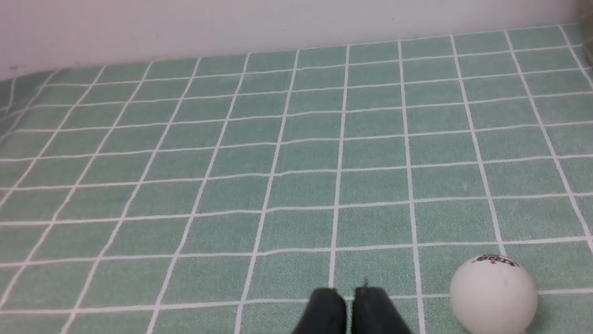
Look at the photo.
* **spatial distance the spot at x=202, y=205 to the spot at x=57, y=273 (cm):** 8.9
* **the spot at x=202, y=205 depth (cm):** 38.2
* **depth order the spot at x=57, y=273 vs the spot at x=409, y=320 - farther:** spot at x=57, y=273
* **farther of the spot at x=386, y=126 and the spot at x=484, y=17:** spot at x=484, y=17
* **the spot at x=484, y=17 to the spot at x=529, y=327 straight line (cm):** 33.3
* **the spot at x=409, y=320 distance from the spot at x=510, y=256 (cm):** 7.1
